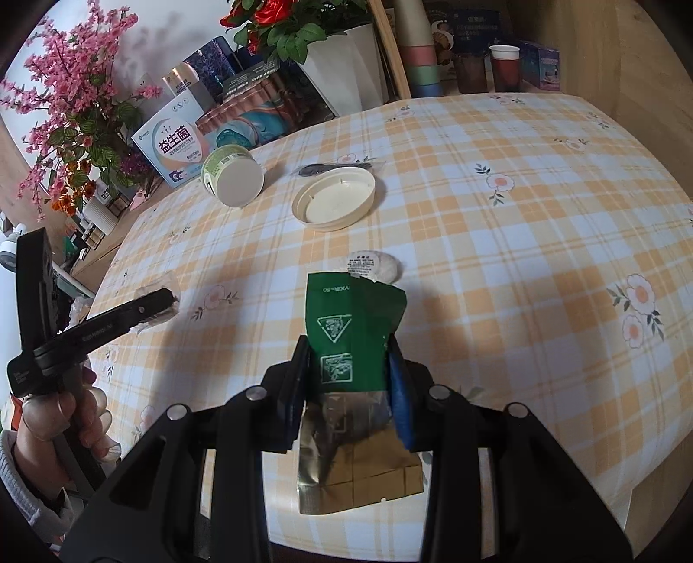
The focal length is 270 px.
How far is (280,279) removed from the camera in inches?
9.50

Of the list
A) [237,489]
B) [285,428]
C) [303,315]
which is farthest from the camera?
[303,315]

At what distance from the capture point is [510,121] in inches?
11.14

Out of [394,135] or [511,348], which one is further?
[394,135]

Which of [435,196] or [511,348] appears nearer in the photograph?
[511,348]

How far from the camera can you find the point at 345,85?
40.4 centimetres

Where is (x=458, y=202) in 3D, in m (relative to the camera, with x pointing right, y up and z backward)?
(0.103, 0.070, -0.225)

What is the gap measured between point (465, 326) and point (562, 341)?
0.072 m

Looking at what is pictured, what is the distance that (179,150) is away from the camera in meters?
0.569

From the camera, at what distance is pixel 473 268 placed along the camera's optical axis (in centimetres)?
18.4

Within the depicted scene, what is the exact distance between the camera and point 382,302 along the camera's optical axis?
0.127m

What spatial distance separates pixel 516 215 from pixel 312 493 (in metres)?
0.244

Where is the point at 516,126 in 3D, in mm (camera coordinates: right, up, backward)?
(236, 211, -272)

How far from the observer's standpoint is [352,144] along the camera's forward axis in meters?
0.350

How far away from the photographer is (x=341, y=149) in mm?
351

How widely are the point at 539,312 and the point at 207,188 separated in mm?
399

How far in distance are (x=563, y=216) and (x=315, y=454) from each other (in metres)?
0.258

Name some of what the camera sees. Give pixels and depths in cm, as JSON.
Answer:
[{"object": "green packet", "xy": [353, 338], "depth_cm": 10.7}]
